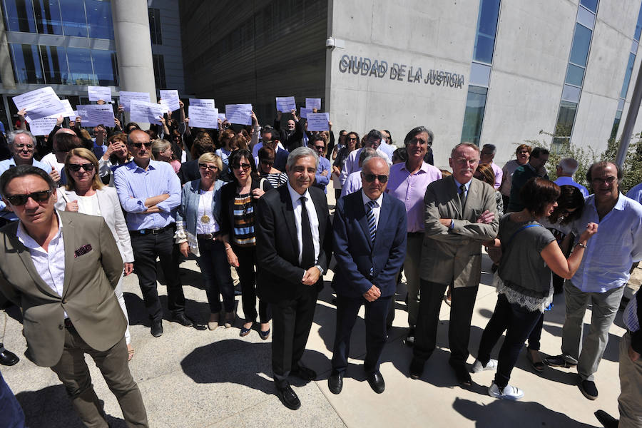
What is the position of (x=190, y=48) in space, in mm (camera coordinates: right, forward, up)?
(-11656, 29188, 14769)

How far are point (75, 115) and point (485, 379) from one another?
7.70m

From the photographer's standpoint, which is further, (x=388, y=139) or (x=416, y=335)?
(x=388, y=139)

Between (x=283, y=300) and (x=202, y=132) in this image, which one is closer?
(x=283, y=300)

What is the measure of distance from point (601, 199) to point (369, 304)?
87.7 inches

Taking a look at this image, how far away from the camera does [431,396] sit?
115 inches

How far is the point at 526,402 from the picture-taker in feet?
9.46

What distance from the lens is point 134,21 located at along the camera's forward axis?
11.3m

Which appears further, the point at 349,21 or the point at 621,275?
the point at 349,21

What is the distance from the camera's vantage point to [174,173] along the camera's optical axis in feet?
12.2

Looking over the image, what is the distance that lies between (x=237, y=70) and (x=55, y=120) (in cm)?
1543

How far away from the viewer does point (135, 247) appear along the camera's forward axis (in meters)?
3.45

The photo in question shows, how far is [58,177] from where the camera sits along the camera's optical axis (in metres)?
3.79

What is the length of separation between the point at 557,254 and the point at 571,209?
79cm

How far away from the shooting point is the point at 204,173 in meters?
3.43

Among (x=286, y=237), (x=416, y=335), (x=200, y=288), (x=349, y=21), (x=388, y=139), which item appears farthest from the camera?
(x=349, y=21)

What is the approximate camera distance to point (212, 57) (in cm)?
2348

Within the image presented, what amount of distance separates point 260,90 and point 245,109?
10795 millimetres

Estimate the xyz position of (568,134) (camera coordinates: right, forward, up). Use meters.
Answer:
(15.34, 20.34, 4.94)

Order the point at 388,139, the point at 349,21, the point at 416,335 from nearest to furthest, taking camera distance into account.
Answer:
the point at 416,335, the point at 388,139, the point at 349,21

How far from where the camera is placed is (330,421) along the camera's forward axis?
2658mm

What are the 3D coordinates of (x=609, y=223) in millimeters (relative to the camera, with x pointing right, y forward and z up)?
(2464, 2799, -82)

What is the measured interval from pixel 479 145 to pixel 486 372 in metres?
14.9
